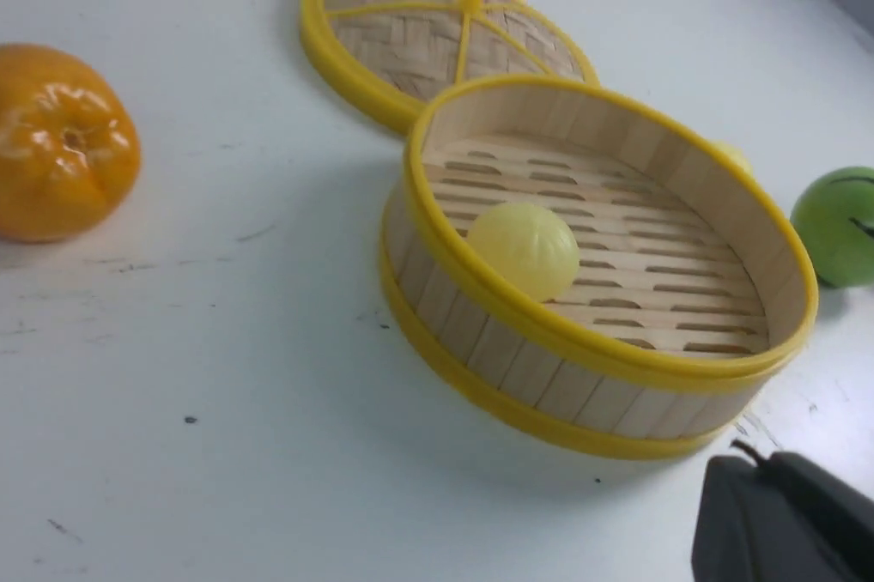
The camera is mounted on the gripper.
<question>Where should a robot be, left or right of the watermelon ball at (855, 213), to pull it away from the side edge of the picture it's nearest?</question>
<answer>Left</answer>
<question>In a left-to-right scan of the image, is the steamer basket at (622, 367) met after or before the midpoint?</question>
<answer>After</answer>
